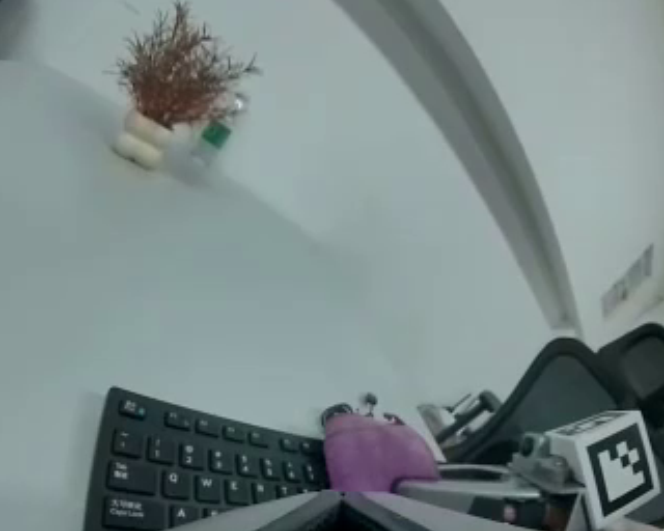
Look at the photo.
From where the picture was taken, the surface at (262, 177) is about 95 centimeters away.
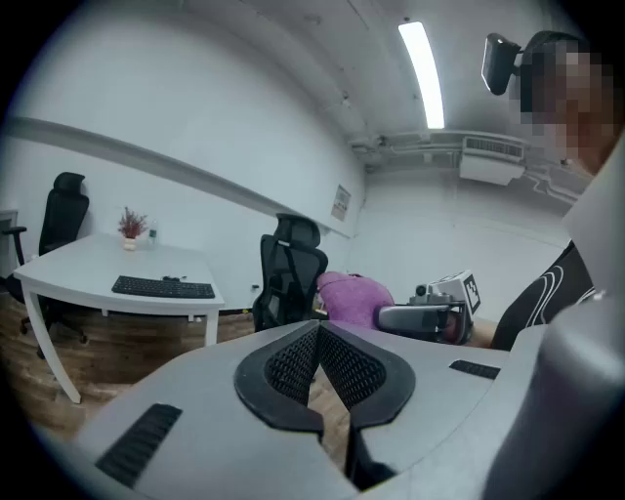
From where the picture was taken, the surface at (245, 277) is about 168 centimeters away.
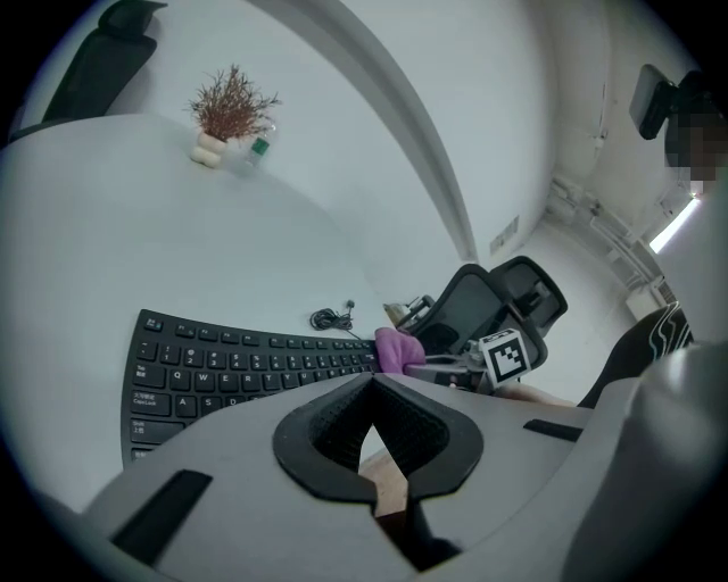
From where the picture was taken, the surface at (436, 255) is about 170 centimeters away.
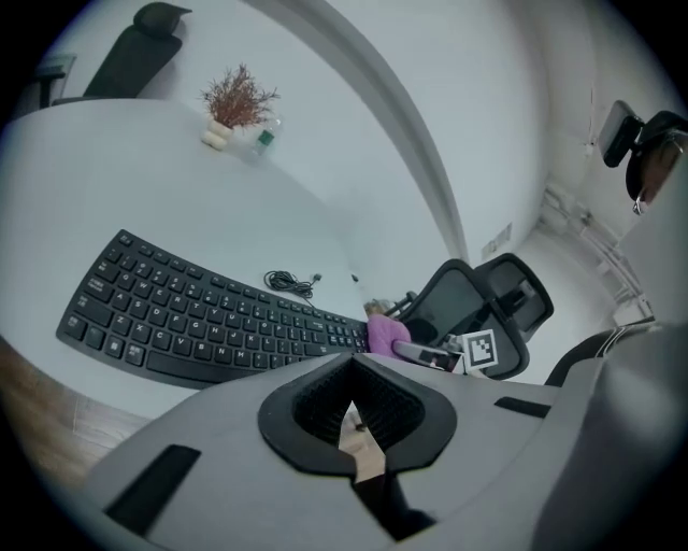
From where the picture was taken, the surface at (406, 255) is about 154 centimeters away.
